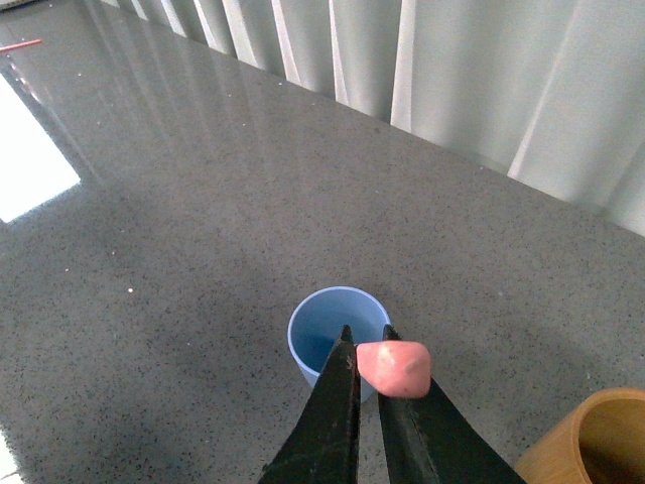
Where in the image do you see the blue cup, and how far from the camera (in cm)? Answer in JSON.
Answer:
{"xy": [323, 325], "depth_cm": 34.7}

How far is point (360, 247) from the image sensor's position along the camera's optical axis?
486 mm

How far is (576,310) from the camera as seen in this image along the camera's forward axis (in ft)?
1.32

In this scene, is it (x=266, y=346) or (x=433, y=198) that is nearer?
(x=266, y=346)

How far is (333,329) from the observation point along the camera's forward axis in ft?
1.17

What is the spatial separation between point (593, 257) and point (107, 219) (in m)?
0.61

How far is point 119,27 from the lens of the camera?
3.397 ft

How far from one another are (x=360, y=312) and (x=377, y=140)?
1.197 ft

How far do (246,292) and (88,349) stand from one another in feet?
0.57

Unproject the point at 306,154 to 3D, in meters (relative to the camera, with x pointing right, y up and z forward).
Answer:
(-0.025, 0.141, 0.614)

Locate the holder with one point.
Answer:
(595, 439)

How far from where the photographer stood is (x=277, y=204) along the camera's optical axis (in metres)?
0.55

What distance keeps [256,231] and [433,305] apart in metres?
0.24

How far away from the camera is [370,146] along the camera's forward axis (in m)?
0.61

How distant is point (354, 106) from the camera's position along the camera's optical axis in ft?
2.25

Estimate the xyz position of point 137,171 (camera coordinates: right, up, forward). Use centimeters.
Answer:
(-28.7, 11.6, 61.7)

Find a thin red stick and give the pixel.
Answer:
[20, 44]

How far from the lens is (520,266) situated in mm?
445

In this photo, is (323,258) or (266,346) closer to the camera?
(266,346)

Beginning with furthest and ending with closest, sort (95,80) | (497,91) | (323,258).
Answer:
(95,80), (497,91), (323,258)
